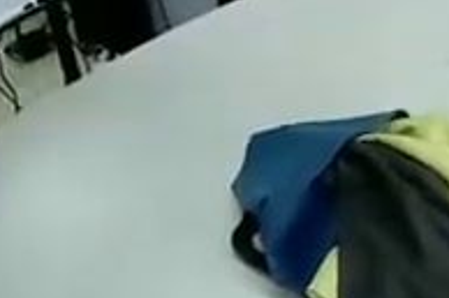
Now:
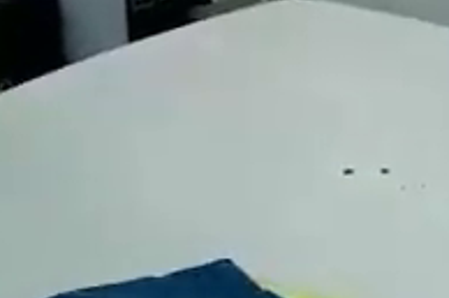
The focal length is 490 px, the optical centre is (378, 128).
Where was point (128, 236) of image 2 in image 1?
[335, 108]
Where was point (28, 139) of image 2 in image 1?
[218, 60]
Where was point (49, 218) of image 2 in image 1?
[267, 105]
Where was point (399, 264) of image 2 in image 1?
out of view
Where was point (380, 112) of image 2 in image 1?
out of view
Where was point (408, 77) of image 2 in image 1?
out of view
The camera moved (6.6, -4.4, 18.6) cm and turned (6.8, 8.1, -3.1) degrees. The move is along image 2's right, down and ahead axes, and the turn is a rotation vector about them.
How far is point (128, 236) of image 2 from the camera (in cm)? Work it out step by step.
In image 1: (335, 108)
Lens distortion: too large to triangulate
Estimated depth ~ 32.2 cm
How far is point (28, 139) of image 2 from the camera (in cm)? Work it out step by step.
In image 1: (218, 60)
Lens distortion: too large to triangulate
Estimated depth ~ 41.9 cm
